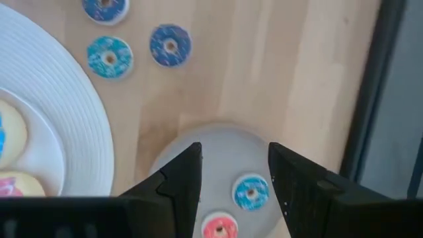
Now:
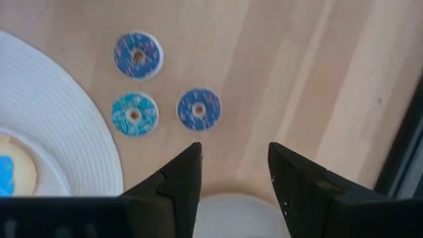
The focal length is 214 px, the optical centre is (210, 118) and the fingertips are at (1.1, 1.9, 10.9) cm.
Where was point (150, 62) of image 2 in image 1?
[116, 3]
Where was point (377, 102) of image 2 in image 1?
[343, 22]
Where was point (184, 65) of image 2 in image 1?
[150, 5]
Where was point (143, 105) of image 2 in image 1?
[115, 46]
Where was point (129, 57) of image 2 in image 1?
[96, 1]
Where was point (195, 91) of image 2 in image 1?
[164, 27]
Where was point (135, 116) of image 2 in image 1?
[111, 60]
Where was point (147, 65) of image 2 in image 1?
[114, 7]
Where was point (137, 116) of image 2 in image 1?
[113, 60]
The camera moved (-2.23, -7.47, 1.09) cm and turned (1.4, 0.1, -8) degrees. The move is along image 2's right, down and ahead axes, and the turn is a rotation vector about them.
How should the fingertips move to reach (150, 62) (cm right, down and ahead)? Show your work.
Match in image 1: (116, 3)
Lens distortion: small
With the camera's turn undone = (116, 3) rotated by (-1.4, -0.1, 8) degrees = (133, -2)
Disparity in y = -2 − 62 = -64 px
Pixels from centre = -2 − 118 = -120 px
Depth = (focal length × move down − pixels from centre × move ahead) / disparity = (214 × (-7.47) − (-120) × 1.09) / (-64) = (-1598.58 − (-130.8)) / (-64) = -1467.78 / (-64) = 22.9 cm
Right of the camera = (x − centre x) × depth / focal length = (150 − 210) × 22.9 / 214 = -6.4 cm
Down from the camera = (y − centre y) × depth / focal length = (62 − 118) × 22.9 / 214 = -6.0 cm
Offset = (right, down, depth) − fingertips = (-6.4, -6.0, 22.9) − (1.1, 1.9, 10.9) = (-7.5, -7.9, 12.0) cm
Between the fingers? no
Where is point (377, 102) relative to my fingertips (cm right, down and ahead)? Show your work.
Match in image 1: (343, 22)
Lens distortion: small
With the camera's turn undone = (343, 22) rotated by (-1.4, -0.1, 8) degrees = (353, 47)
Disparity in y = 47 − 102 = -55 px
Pixels from centre = 47 − 118 = -71 px
Depth = (focal length × move down − pixels from centre × move ahead) / disparity = (214 × (-7.47) − (-71) × 1.09) / (-55) = (-1598.58 − (-77.39)) / (-55) = -1521.19 / (-55) = 27.7 cm
Right of the camera ≈ 21.8 cm
Down from the camera ≈ -2.1 cm
Offset = (right, down, depth) − fingertips = (21.8, -2.1, 27.7) − (1.1, 1.9, 10.9) = (20.7, -4.0, 16.8) cm
Between the fingers? no
